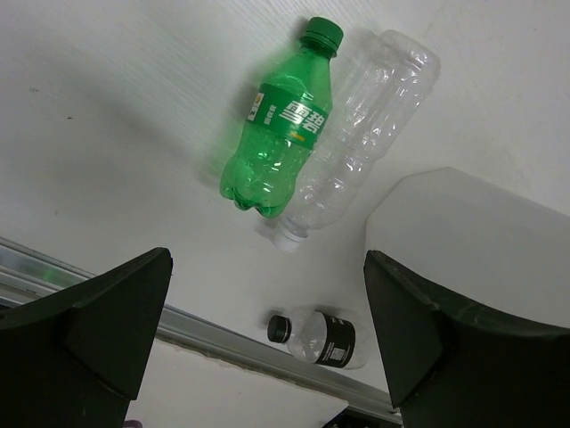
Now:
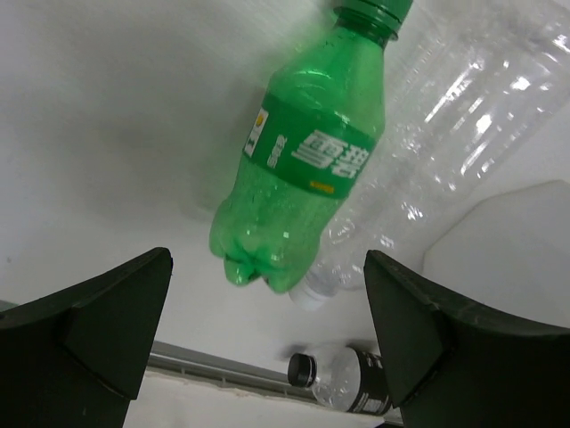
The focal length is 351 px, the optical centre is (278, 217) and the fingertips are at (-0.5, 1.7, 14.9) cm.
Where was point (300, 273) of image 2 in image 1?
[284, 204]
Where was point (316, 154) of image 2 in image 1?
[293, 115]
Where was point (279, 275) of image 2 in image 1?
[269, 206]
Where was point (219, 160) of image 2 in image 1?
[224, 137]
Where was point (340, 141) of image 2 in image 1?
[307, 107]
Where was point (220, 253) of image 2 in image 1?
[228, 193]
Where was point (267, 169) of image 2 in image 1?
[264, 126]
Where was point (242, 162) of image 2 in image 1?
[246, 127]
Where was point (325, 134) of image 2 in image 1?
[298, 103]
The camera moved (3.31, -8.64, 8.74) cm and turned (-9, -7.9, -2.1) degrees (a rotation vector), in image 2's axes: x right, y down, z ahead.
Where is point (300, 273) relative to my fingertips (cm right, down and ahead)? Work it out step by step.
In image 1: (284, 204)
Lens distortion: small
Without the rotation = (284, 204) rotated by (9, 7.9, 2.1) degrees = (335, 149)
Disparity in y = 149 − 273 = -124 px
Pixels from centre = 149 − 217 = -68 px
Depth = (focal length × move down − pixels from centre × move ahead) / disparity = (351 × (-8.64) − (-68) × 8.74) / (-124) = (-3032.64 − (-594.32)) / (-124) = -2438.32 / (-124) = 19.7 cm
Right of the camera = (x − centre x) × depth / focal length = (300 − 278) × 19.7 / 351 = 1.2 cm
Down from the camera = (y − centre y) × depth / focal length = (273 − 217) × 19.7 / 351 = 3.1 cm
From the fingertips = (right, down, depth) − fingertips = (1.2, 3.1, 19.7) − (-0.5, 1.7, 14.9) = (1.7, 1.4, 4.8) cm
Would the fingertips close on that exact spot? no
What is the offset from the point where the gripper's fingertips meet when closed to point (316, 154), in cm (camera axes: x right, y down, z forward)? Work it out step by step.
In image 1: (293, 115)
Lens distortion: small
Without the rotation = (293, 115) rotated by (9, 7.9, 2.1) degrees = (350, 51)
Disparity in y = 51 − 154 = -103 px
Pixels from centre = 51 − 217 = -166 px
Depth = (focal length × move down − pixels from centre × move ahead) / disparity = (351 × (-8.64) − (-166) × 8.74) / (-103) = (-3032.64 − (-1450.84)) / (-103) = -1581.8 / (-103) = 15.4 cm
Right of the camera = (x − centre x) × depth / focal length = (316 − 278) × 15.4 / 351 = 1.7 cm
Down from the camera = (y − centre y) × depth / focal length = (154 − 217) × 15.4 / 351 = -2.8 cm
From the fingertips = (right, down, depth) − fingertips = (1.7, -2.8, 15.4) − (-0.5, 1.7, 14.9) = (2.2, -4.5, 0.5) cm
Would the fingertips close on that exact spot? no
